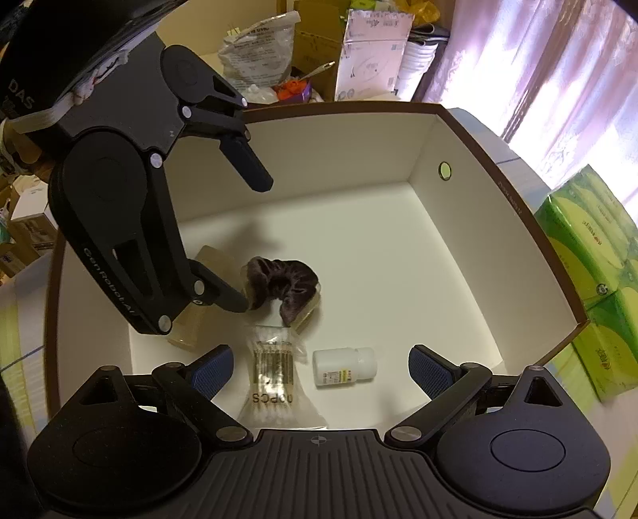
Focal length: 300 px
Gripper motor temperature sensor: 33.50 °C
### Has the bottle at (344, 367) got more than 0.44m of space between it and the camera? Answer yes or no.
No.

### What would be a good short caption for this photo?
Black grippers are held over an open box with a white interior and a few small items inside.

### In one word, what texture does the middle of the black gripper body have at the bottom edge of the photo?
Ridged

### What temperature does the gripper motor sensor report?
33.50 °C

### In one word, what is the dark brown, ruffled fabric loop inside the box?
Scrunchie

